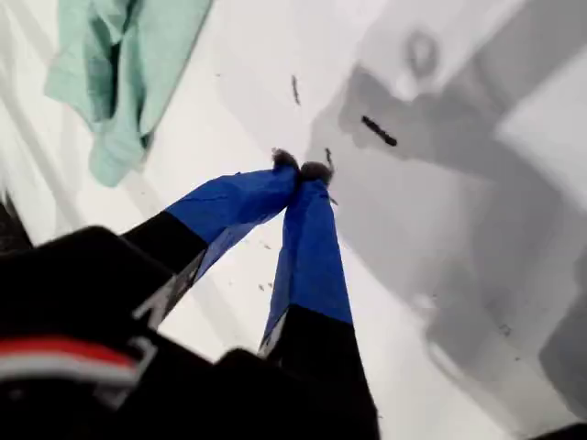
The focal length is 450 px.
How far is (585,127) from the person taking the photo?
0.122m
